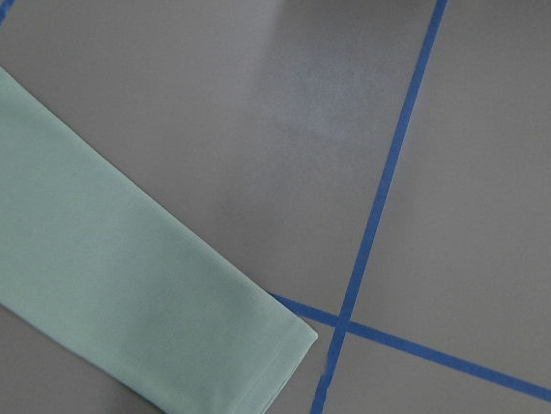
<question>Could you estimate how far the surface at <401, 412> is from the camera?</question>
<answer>about 34.0cm</answer>
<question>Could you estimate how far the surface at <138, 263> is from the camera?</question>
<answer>about 36.4cm</answer>
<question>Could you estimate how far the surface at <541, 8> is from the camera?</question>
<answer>about 45.0cm</answer>
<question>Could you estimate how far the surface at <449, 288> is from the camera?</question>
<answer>about 36.8cm</answer>
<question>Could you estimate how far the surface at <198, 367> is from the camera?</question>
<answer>about 34.2cm</answer>
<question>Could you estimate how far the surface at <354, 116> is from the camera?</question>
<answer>about 40.7cm</answer>
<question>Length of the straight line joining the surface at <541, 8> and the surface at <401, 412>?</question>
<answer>about 41.2cm</answer>
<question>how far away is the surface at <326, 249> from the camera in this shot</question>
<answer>about 37.4cm</answer>
